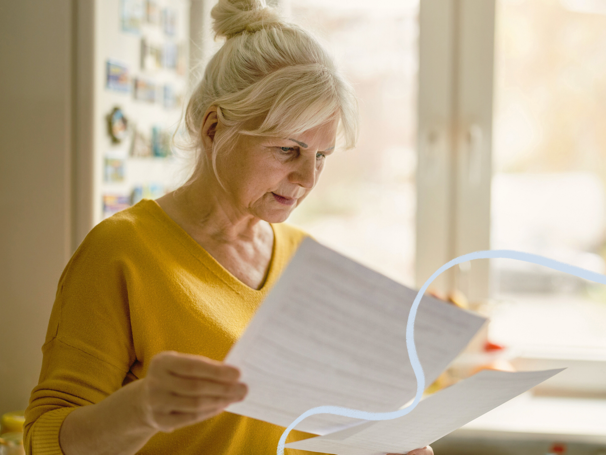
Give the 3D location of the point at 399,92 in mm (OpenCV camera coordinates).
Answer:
(254, -356, 1497)

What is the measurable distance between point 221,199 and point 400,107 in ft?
2.58

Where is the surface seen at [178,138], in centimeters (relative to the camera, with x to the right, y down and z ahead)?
(-21, -15, 98)

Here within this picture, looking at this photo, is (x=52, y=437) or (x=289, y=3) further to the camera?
(x=289, y=3)

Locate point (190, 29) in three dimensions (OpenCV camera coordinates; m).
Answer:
(-0.27, -0.48, 1.40)

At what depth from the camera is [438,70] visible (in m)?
1.45

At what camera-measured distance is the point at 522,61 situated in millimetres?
1465

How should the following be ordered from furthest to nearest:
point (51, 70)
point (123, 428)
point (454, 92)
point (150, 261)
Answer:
point (454, 92)
point (51, 70)
point (150, 261)
point (123, 428)

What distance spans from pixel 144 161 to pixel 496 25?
0.93 meters

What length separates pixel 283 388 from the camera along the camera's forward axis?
20.7 inches

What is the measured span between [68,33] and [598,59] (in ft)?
4.17

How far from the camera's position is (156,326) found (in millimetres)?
752

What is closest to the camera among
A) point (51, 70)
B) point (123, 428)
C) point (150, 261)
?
point (123, 428)

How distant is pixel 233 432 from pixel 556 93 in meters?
1.21

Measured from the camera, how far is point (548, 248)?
151 centimetres

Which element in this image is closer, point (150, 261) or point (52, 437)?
point (52, 437)

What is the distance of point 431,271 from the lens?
4.90 ft

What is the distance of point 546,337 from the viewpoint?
5.02ft

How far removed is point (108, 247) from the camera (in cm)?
75

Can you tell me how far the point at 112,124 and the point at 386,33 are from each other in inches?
29.2

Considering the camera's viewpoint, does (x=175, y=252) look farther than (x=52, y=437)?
Yes

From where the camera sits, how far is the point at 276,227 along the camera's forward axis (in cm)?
101

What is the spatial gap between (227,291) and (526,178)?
99 centimetres
